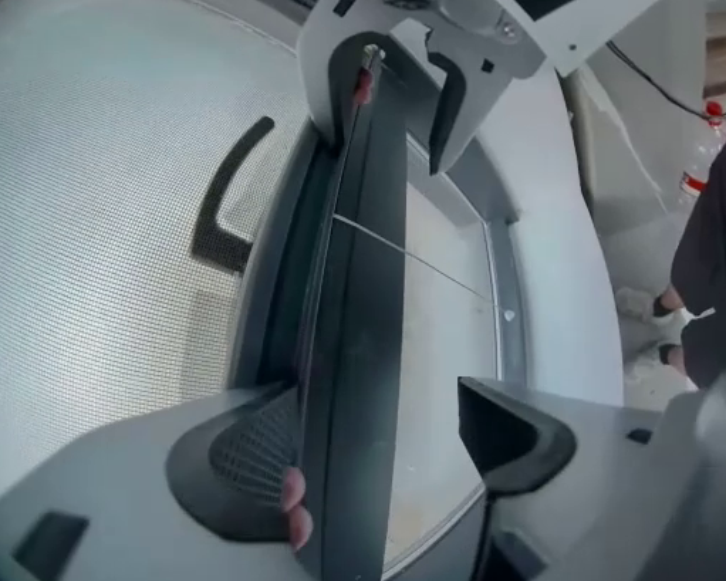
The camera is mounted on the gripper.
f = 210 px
**I'd like the distance from the camera to the surface at (x=371, y=448).**
13.3 centimeters

**What distance separates the surface at (x=291, y=424) from the camera?**
8.2 centimeters

**How far into the scene is the surface at (x=563, y=230), counting from the camera?**
47.6 centimeters

**Estimate the distance that separates the surface at (x=291, y=424) and the surface at (x=283, y=425).**
0.9 centimeters

**Tell me if the surface at (x=202, y=195) is nearer to the camera than 5.9 centimeters.**
no

